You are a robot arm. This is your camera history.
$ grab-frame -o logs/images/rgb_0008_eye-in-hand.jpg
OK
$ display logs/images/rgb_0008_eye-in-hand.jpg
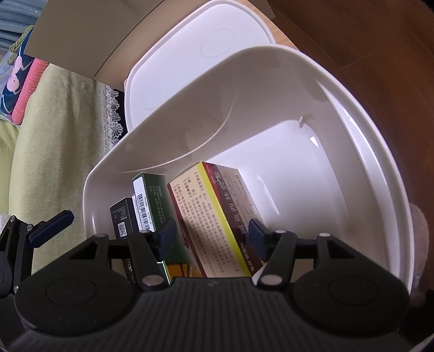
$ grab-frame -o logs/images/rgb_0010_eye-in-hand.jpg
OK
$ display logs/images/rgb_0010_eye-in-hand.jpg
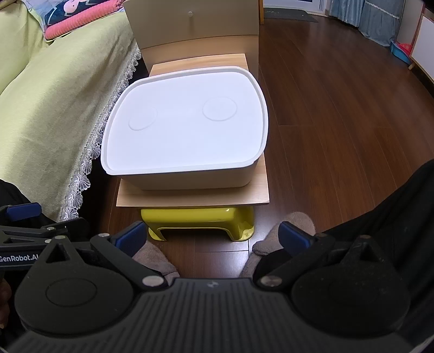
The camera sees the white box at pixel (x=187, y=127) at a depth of 334 millimeters.
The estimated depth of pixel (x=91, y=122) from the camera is 561 millimeters.
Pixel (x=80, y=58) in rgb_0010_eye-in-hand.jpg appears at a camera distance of 474 millimeters.
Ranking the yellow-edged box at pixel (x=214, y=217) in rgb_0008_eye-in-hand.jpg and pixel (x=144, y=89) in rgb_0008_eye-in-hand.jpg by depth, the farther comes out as pixel (x=144, y=89) in rgb_0008_eye-in-hand.jpg.
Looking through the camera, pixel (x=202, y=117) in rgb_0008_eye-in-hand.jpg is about 184 millimeters away.
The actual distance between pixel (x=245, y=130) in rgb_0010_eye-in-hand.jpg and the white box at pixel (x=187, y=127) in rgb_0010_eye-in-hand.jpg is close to 98 millimeters.
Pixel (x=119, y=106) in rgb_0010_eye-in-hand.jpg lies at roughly 392 millimeters from the camera.
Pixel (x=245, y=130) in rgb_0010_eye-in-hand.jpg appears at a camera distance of 317 millimeters.
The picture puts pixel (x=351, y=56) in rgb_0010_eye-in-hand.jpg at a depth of 997 millimeters.
